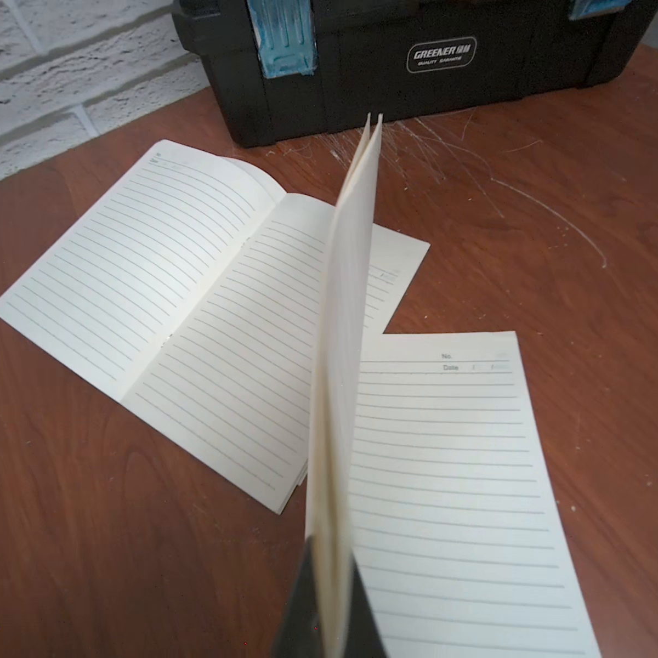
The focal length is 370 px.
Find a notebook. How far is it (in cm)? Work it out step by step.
Pixel: (166, 300)
Edge pixels: (133, 412), (286, 192)
Size in the image = √((286 − 133)² + (412 − 192)²) = 268 px
Actual size ≈ 21.4 cm
Depth = focal length × actual size ÷ size in the image = 370 × 21.4 ÷ 268 = 29.5 cm
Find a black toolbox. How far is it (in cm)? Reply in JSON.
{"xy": [411, 58], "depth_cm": 31.1}
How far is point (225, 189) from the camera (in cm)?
34.7
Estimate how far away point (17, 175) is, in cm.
40.6
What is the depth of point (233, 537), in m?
0.215
